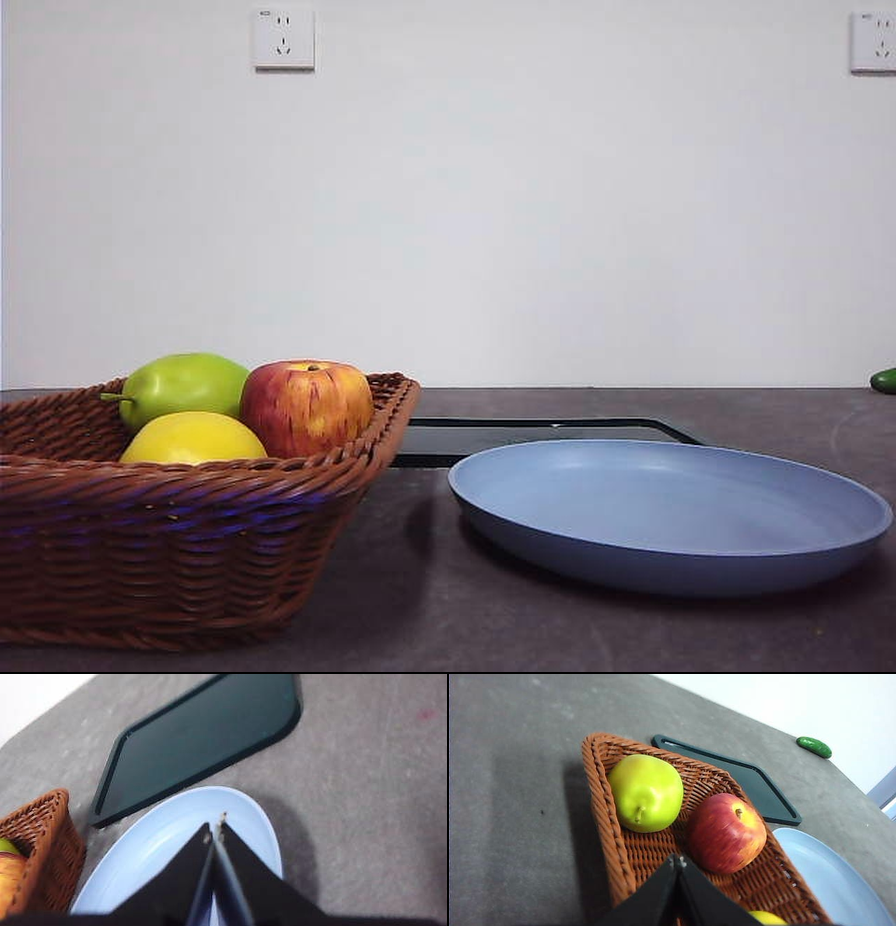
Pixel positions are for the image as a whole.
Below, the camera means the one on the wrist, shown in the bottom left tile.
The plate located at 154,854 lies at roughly 34 cm from the camera.
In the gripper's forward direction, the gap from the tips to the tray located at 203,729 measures 30 cm.
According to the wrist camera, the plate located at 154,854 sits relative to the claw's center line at 13 cm down.
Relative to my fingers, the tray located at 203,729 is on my left.
